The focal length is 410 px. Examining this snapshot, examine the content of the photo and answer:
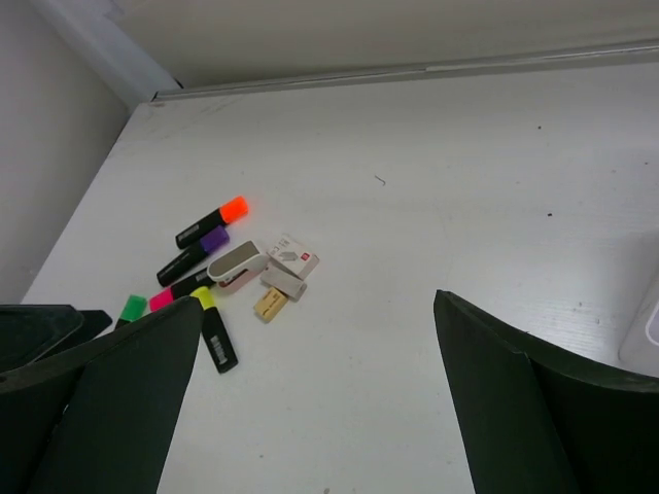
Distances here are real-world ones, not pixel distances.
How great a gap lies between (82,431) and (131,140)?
72.0 cm

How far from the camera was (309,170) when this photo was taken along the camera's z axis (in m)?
0.526

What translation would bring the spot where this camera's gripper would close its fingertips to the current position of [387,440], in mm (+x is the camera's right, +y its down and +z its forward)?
(54, 146, 201)

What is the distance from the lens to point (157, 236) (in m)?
0.563

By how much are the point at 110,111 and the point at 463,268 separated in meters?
0.739

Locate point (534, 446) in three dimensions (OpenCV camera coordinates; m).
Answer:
(0.039, 0.038, 0.077)

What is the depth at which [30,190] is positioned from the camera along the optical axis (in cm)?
65.3

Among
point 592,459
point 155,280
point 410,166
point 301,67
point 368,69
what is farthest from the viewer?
point 301,67

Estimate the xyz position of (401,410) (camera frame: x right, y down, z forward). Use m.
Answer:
(0.061, 0.141, 0.358)

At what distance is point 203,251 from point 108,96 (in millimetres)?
493

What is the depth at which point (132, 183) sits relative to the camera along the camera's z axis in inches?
25.07

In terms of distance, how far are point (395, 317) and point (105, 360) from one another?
0.333 meters

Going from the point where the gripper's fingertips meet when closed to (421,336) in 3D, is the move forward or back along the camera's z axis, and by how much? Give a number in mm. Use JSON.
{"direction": "forward", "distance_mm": 232}

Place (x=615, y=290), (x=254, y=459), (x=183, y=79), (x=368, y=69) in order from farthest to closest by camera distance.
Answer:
(x=183, y=79), (x=368, y=69), (x=254, y=459), (x=615, y=290)

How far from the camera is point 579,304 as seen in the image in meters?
0.349

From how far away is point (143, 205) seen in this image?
60.3 cm

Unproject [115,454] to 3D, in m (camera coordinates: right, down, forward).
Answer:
(-0.049, 0.046, 0.091)

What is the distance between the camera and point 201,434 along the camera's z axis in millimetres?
408

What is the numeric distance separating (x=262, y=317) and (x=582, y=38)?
0.496 meters

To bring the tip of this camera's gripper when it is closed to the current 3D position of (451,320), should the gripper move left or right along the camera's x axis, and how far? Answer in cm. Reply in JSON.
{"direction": "right", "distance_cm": 4.3}

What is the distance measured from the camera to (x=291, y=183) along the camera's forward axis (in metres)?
0.525

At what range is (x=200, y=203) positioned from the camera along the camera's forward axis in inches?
22.23

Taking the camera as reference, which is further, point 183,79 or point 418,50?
point 183,79

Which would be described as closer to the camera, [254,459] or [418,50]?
[254,459]

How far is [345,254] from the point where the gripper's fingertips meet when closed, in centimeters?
30.2

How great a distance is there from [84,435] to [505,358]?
89mm

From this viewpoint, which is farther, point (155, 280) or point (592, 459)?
point (155, 280)
